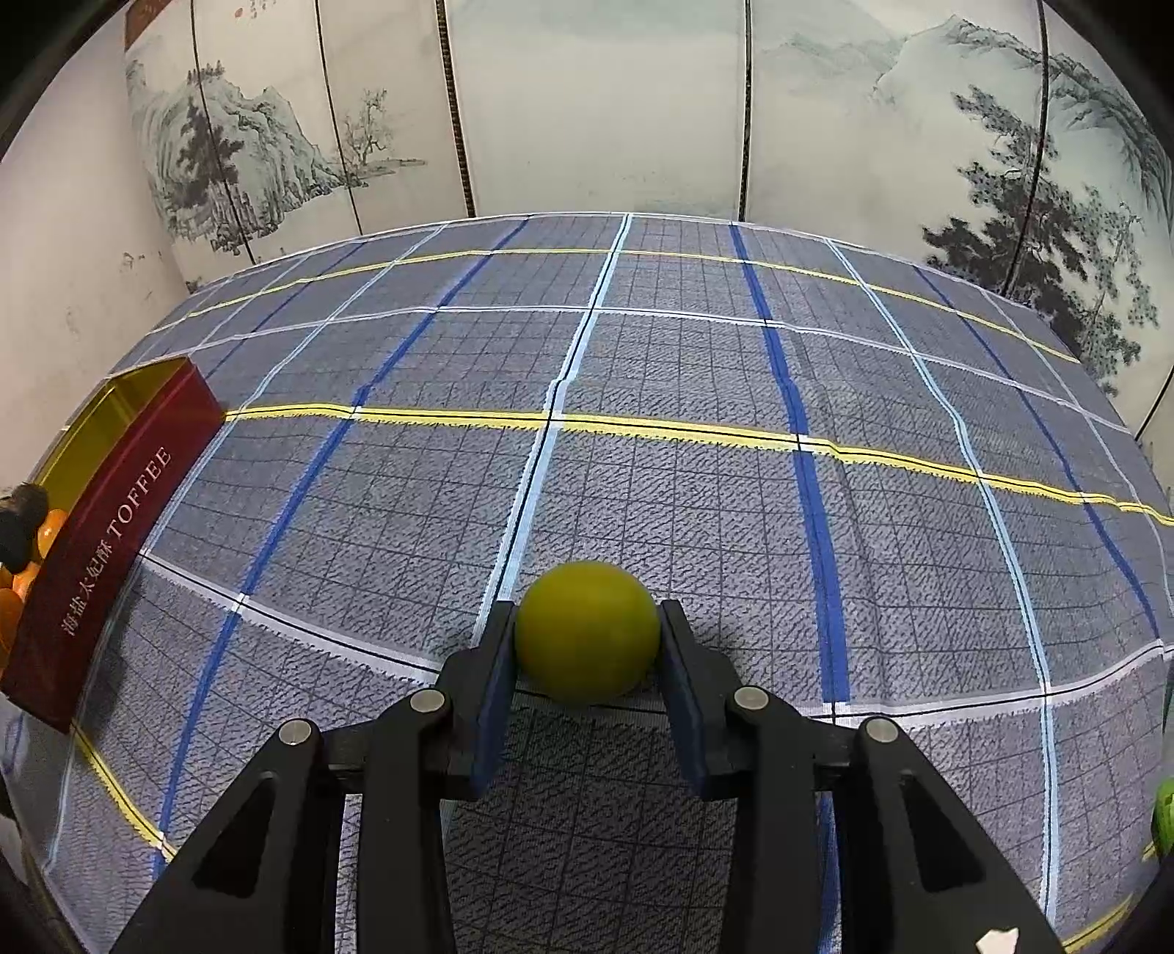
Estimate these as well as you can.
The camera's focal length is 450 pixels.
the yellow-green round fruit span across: 34mm.
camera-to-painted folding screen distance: 534mm.
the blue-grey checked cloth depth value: 207mm.
